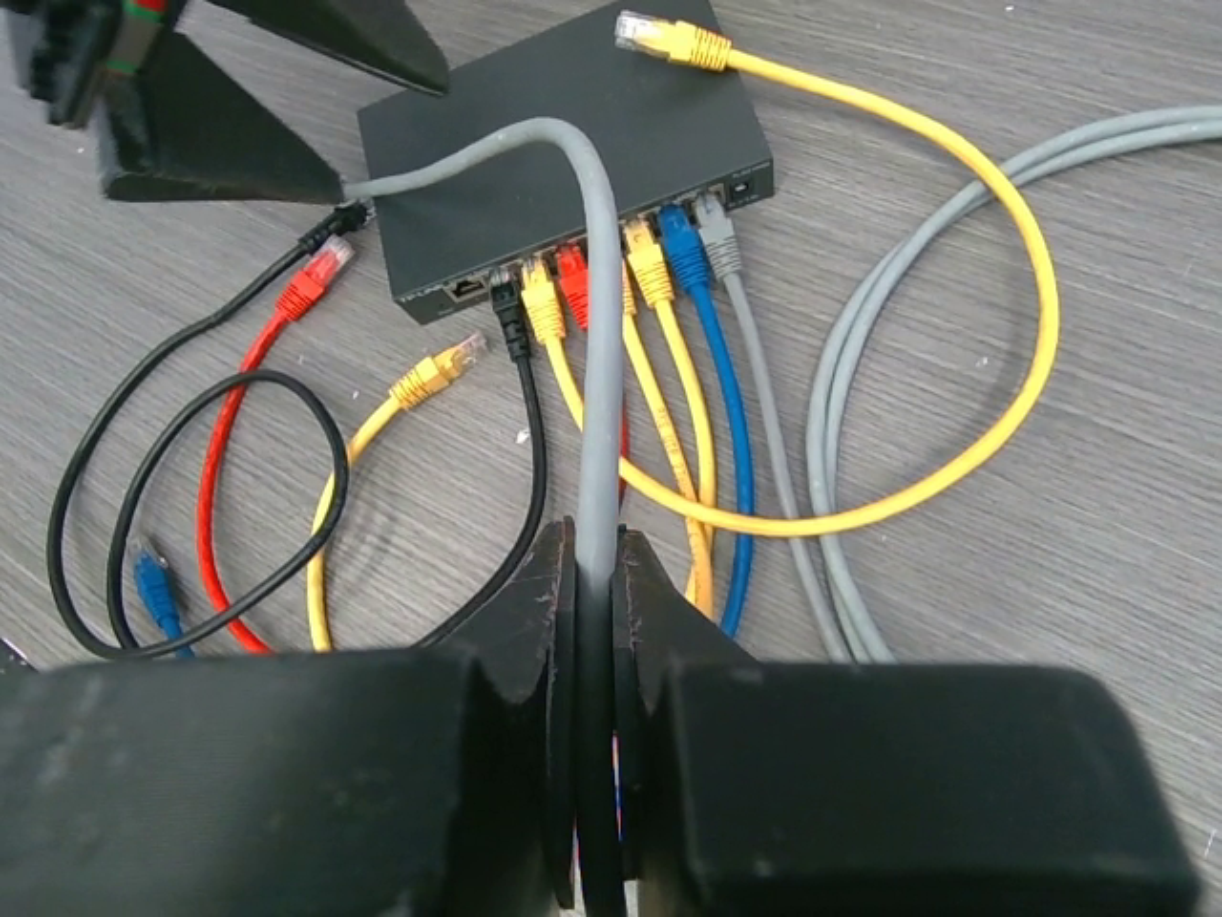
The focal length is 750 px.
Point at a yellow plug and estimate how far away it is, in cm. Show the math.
Pixel: (430, 377)
Edge pixels: (395, 400), (484, 340)
Size in the image = √((484 − 395)² + (400 − 340)²) = 107 px
Physical size ≈ 4.4 cm
Distance from the camera = focal length × physical size ÷ size in the image = 750 × 4.4 ÷ 107 = 30.8 cm
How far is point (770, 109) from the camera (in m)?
0.310
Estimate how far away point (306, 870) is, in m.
0.029
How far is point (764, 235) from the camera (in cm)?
29.7
